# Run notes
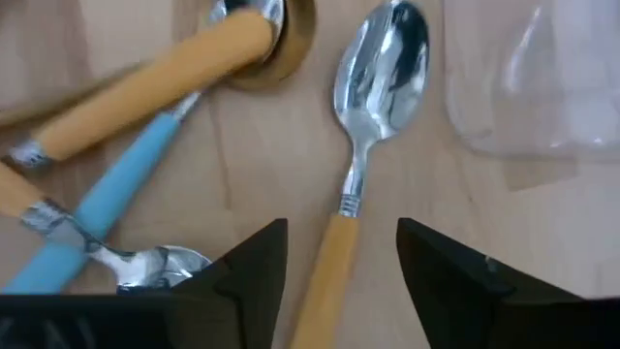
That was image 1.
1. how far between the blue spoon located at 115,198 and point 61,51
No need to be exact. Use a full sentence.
The blue spoon located at 115,198 and point 61,51 sit about 63 mm from each other.
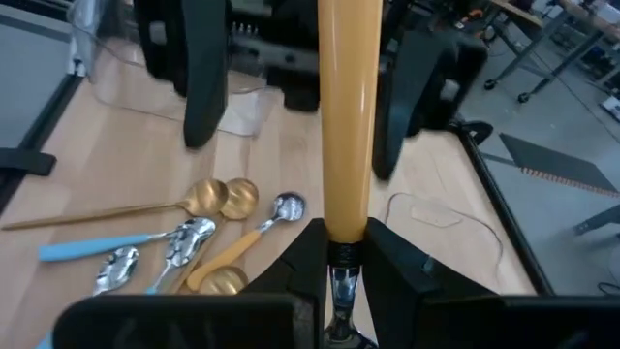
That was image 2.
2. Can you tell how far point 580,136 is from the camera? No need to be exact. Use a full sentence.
The distance between the lens and point 580,136 is 3509 mm.
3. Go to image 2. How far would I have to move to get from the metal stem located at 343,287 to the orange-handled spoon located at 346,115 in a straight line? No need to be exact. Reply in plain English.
Straight-line distance, the metal stem located at 343,287 to the orange-handled spoon located at 346,115: 52 mm.
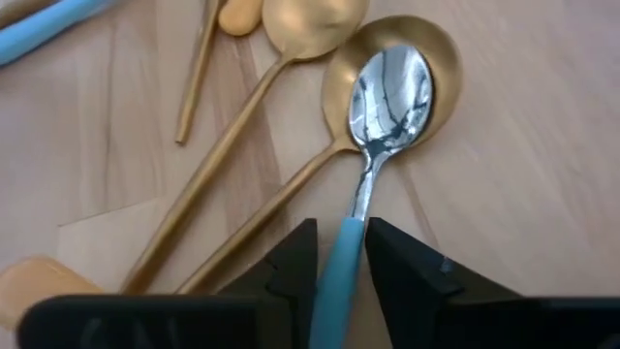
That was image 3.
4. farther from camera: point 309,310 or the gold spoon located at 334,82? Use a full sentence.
Looking at point 309,310 and the gold spoon located at 334,82, the one further back is the gold spoon located at 334,82.
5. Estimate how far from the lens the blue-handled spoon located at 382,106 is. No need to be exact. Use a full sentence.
The estimated depth of the blue-handled spoon located at 382,106 from the camera is 110 mm.
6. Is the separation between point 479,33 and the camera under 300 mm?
Yes
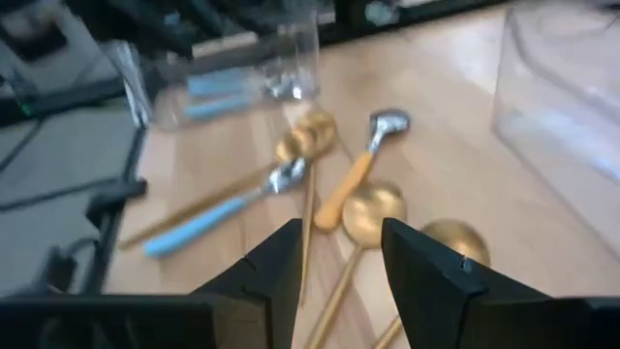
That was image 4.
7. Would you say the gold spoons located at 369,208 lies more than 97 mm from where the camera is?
Yes
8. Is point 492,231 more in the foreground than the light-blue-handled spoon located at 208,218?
Yes
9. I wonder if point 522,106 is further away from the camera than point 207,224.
Yes
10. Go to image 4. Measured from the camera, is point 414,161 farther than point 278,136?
No
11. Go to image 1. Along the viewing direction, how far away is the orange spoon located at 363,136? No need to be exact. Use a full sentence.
Looking through the camera, the orange spoon located at 363,136 is about 145 mm away.
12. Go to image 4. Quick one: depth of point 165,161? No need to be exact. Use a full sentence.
Point 165,161 has a depth from the camera of 362 mm.
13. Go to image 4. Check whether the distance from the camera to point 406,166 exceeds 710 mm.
No
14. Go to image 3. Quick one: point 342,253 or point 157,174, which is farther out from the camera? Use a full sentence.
Between point 157,174 and point 342,253, the greater distance from the camera belongs to point 157,174.
